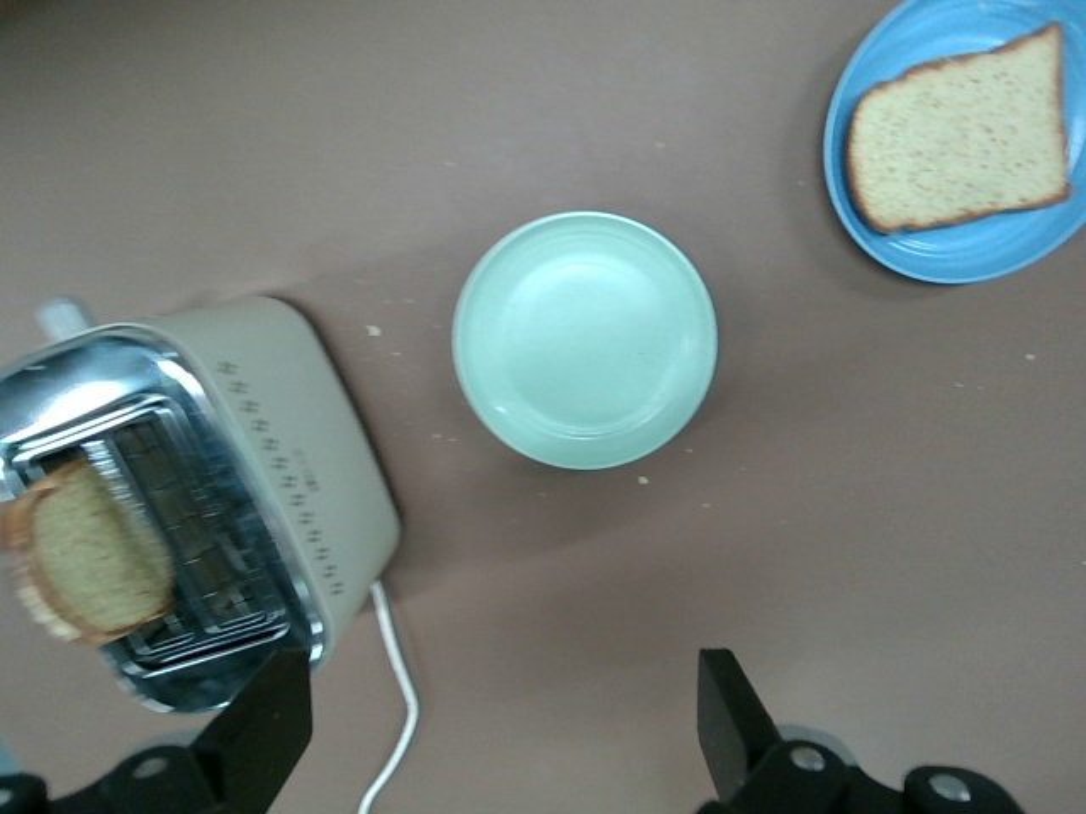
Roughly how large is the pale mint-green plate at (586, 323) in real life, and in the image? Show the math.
Real size ≈ 20.0 cm
Opposite edges: (453, 340), (716, 340)
Size in pixels = 716 - 453 = 263 px
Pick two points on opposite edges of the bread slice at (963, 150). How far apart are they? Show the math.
Real size ≈ 10.8 cm
Opposite edges: (944, 58), (977, 217)
Size in pixels = √((977 - 944)² + (217 - 58)²) = 162 px
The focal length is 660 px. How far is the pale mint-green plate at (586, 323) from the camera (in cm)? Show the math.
Distance = focal length × real size / size in pixels = 660 × 20.0 / 263 = 50.2 cm
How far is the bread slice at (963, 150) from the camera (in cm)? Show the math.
Distance = focal length × real size / size in pixels = 660 × 10.8 / 162 = 44.0 cm
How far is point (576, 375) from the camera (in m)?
0.525
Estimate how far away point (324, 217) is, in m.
0.511
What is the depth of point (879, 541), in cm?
55.6
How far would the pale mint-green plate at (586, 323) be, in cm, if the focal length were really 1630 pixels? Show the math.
Distance = focal length × real size / size in pixels = 1630 × 20.0 / 263 = 124.0 cm
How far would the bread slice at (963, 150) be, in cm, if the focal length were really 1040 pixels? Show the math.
Distance = focal length × real size / size in pixels = 1040 × 10.8 / 162 = 69.3 cm
